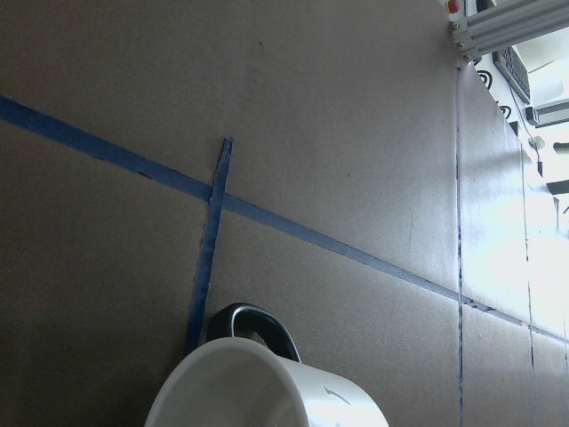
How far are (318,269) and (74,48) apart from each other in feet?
0.680

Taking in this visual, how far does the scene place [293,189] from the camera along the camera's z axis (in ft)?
0.975

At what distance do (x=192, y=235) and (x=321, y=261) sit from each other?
0.119m

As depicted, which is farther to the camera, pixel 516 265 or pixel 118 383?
pixel 516 265

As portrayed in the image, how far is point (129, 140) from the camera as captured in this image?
20.4 cm

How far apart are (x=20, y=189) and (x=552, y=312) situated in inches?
43.36

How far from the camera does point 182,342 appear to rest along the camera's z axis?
214 millimetres

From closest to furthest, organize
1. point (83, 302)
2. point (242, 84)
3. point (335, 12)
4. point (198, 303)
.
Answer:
point (83, 302) < point (198, 303) < point (242, 84) < point (335, 12)

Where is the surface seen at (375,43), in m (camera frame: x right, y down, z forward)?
(0.093, -0.176, 0.422)

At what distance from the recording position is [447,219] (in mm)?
519

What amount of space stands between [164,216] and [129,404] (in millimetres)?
90

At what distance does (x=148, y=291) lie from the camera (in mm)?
203

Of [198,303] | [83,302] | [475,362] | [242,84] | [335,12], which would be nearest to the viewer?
[83,302]

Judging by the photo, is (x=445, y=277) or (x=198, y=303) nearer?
(x=198, y=303)

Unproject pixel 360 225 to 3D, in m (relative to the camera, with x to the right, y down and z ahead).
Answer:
(0.066, 0.009, 0.360)

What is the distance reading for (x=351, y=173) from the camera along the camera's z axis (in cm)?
35.8

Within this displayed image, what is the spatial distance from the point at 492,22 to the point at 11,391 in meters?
0.672

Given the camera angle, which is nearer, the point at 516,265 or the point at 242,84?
the point at 242,84

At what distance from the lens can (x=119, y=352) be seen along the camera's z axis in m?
0.188

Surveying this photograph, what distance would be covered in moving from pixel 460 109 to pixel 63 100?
1.853ft

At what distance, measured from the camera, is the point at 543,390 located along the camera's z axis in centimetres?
80.8

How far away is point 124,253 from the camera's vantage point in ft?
0.643

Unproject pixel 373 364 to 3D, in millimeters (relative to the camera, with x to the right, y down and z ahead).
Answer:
(76, 127, 351)
